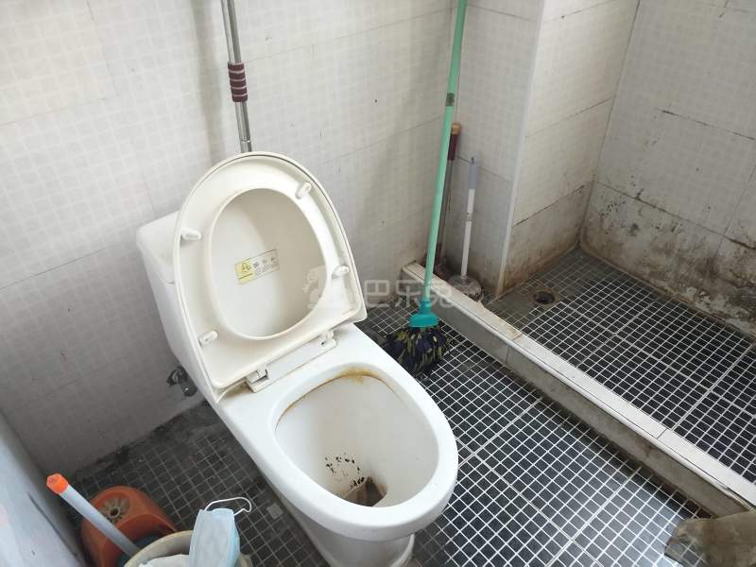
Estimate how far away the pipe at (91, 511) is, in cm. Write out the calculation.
Opposite edges: (49, 475), (133, 555)
Actual span: about 22.3 cm
Span in the image = sqrt((133 - 49)^2 + (555 - 475)^2) = 116 px
Focal length: about 550 px
Depth = focal length * actual span / span in the image = 550 * 22.3 / 116 = 105.7 cm
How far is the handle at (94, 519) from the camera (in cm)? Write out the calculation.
Opposite edges: (48, 476), (135, 553)
Actual span: about 22.3 cm
Span in the image = sqrt((135 - 48)^2 + (553 - 476)^2) = 116 px
Depth = focal length * actual span / span in the image = 550 * 22.3 / 116 = 105.7 cm
